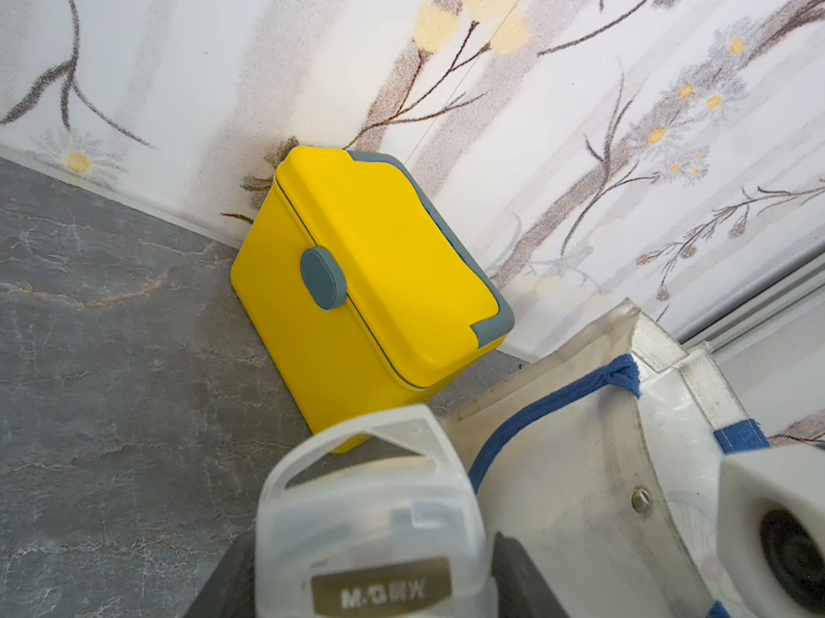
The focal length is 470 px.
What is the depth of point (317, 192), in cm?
36.3
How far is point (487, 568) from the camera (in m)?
0.076
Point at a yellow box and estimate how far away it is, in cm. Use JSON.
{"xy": [369, 298], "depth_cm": 33.9}
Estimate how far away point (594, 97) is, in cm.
49.2
